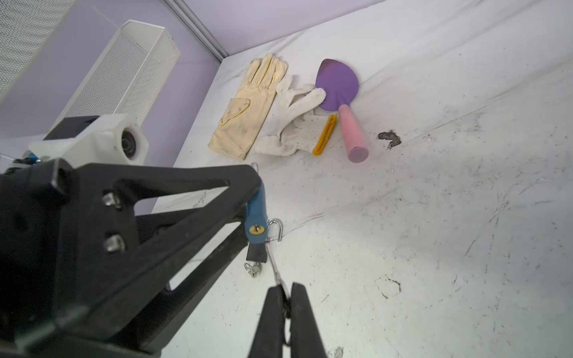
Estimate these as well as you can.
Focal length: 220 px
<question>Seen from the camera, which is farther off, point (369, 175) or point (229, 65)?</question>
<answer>Point (229, 65).</answer>
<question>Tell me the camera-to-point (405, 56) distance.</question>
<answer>About 13.1 in.</answer>
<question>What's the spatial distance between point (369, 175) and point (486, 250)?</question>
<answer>About 5.1 in.</answer>
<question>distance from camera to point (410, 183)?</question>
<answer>About 10.4 in.</answer>
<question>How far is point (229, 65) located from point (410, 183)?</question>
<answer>About 23.0 in.</answer>
